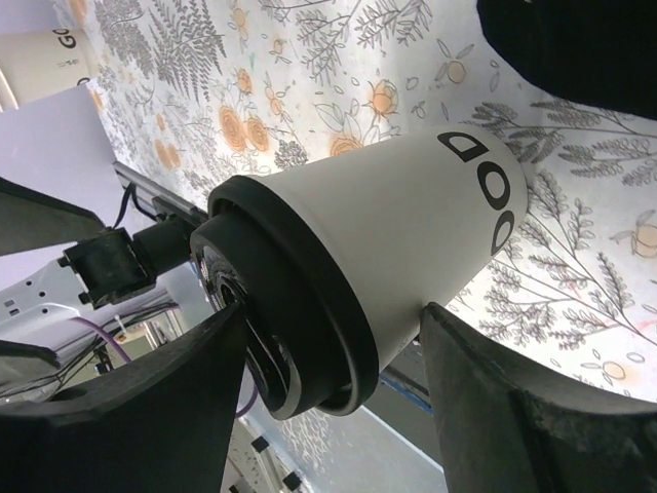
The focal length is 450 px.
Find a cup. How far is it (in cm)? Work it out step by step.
Location: (45, 61)
Opposite edges: (1, 70), (87, 40)
Apparent size = sqrt((87 - 1)**2 + (70 - 40)**2) = 91 px
Physical size ~ 10.6 cm
Depth = focal length * physical size / apparent size = 450 * 10.6 / 91 = 52.4 cm
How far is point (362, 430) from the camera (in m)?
0.444
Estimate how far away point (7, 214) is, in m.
0.205
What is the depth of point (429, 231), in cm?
14.1
